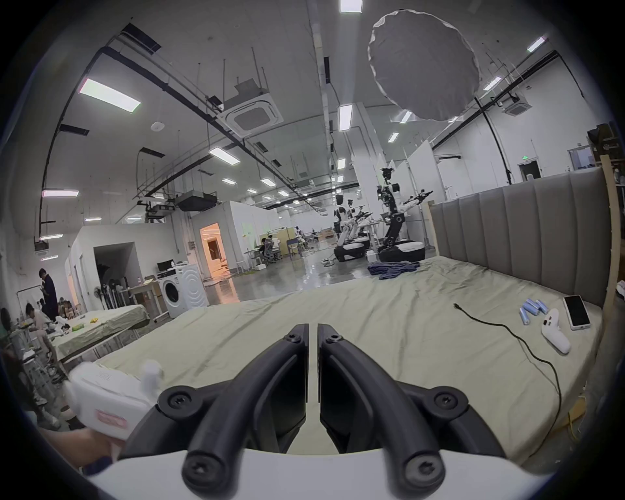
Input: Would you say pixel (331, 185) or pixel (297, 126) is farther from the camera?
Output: It would be pixel (331, 185).
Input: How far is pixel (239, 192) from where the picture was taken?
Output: Close to 27.5 ft.
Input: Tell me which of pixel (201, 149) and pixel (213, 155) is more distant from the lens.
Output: Pixel (201, 149).
